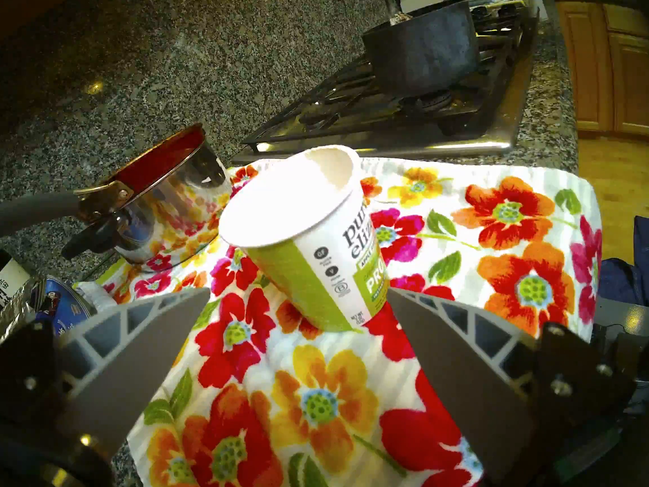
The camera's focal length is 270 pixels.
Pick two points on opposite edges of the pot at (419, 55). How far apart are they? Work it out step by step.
Physical span ≈ 13.7 cm
Edges: (372, 69), (475, 34)
Apparent span = sqrt((475 - 372)^2 + (69 - 34)^2) = 109 px
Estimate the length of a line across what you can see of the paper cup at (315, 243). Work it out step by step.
Physical span ≈ 6.6 cm
Edges: (276, 285), (362, 195)
Apparent span = sqrt((362 - 276)^2 + (285 - 195)^2) = 124 px
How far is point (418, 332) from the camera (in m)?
0.09
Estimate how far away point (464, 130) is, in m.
0.27
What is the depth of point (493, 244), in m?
0.17
